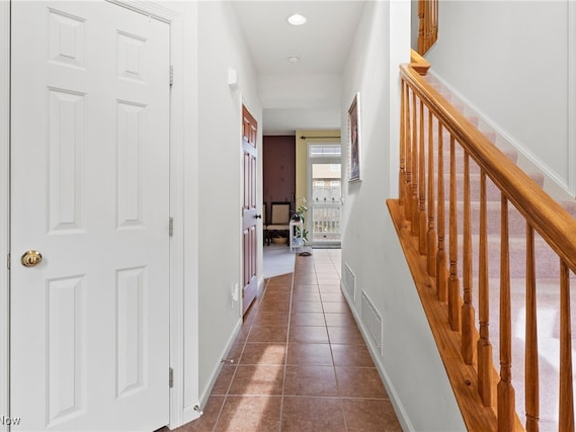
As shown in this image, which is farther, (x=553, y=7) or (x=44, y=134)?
(x=553, y=7)

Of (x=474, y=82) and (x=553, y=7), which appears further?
(x=474, y=82)

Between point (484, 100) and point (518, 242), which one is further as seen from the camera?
point (484, 100)

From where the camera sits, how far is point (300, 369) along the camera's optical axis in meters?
2.02

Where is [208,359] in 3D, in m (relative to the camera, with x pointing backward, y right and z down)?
(-1.80, -0.47, 0.85)

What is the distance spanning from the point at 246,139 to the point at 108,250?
79.2 inches

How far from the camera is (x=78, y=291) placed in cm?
127

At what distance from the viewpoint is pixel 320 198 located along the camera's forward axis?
773 centimetres

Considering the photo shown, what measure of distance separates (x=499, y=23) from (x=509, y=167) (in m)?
2.35

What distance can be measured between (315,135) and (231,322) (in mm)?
6103

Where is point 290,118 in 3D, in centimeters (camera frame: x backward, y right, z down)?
(-649, 4, -207)

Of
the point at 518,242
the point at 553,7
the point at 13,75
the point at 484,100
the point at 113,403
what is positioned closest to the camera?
the point at 13,75

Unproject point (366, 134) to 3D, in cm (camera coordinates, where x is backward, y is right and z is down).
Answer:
(-243, 63, -65)

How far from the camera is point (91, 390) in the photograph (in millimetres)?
1302

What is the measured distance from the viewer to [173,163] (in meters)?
1.52

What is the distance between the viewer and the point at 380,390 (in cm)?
181

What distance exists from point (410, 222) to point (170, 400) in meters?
1.51

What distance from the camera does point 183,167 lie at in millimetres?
1542

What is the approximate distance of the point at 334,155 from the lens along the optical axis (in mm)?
7666

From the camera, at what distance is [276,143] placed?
8.13m

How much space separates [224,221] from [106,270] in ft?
3.20

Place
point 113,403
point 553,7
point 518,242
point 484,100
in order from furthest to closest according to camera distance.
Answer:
point 484,100 > point 553,7 > point 518,242 > point 113,403

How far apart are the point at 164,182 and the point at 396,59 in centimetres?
147
